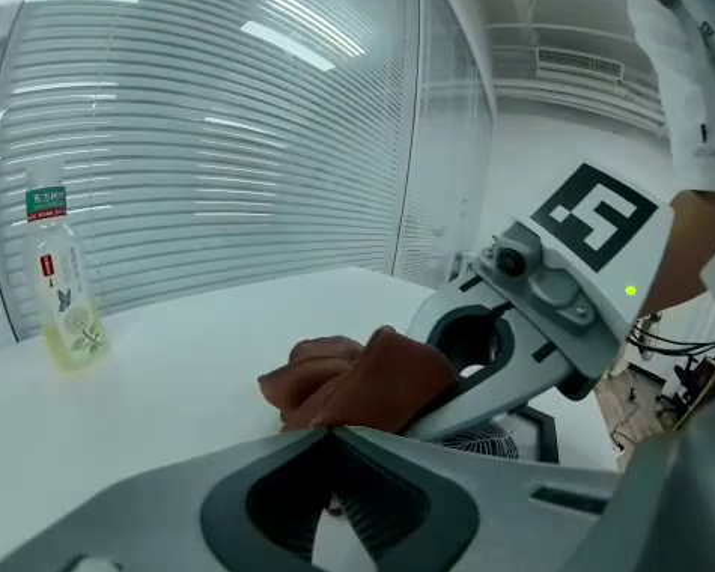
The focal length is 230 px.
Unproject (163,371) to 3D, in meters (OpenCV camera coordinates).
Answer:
(-0.187, 0.077, 0.164)

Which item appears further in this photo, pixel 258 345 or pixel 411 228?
pixel 411 228

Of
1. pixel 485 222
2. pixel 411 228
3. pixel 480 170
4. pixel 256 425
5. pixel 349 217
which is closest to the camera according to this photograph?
pixel 256 425

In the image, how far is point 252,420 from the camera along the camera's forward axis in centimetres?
13.8

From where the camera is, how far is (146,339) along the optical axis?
8.00 inches

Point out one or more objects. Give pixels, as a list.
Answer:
- bottle (65, 298)

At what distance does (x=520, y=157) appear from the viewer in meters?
2.615

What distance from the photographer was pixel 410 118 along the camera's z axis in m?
0.820

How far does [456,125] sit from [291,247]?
1.420 m

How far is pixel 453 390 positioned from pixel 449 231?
1.685 meters

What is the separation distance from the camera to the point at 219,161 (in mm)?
356

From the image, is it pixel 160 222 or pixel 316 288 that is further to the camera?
pixel 316 288

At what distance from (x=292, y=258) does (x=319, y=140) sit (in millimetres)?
305

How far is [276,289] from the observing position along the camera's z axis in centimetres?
44.3

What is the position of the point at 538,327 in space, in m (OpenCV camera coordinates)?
(0.104, 0.020, 0.111)

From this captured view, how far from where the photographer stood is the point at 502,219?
2.720 metres

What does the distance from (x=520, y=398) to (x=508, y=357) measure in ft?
0.078

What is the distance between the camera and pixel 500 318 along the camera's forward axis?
129mm
